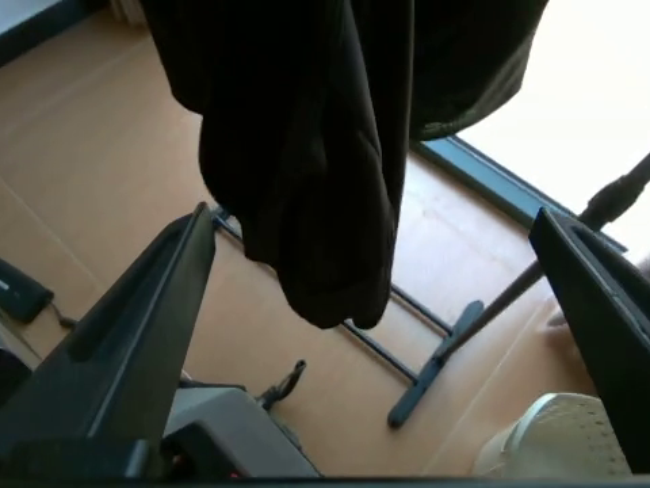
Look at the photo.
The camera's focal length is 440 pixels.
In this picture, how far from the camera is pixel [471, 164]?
Depth: 1.329 metres.

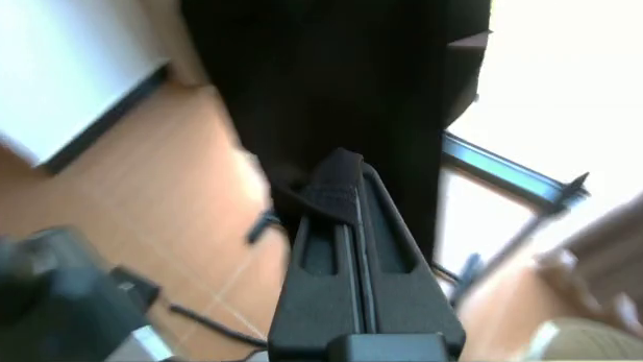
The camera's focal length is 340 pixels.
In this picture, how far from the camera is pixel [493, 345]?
Depth: 1.086 metres.

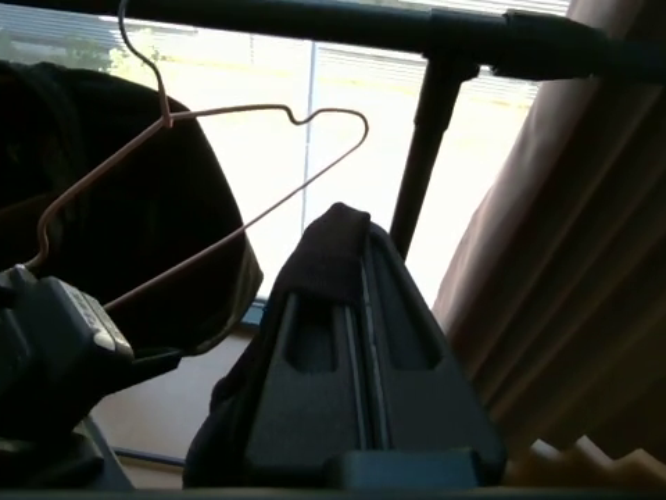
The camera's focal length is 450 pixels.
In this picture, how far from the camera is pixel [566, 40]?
Depth: 0.237 metres.

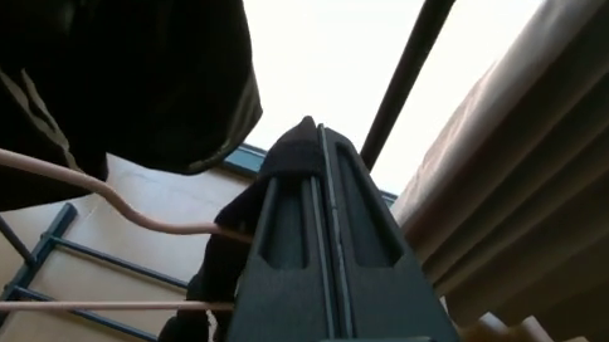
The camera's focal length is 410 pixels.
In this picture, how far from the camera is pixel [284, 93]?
Depth: 1.240 metres.

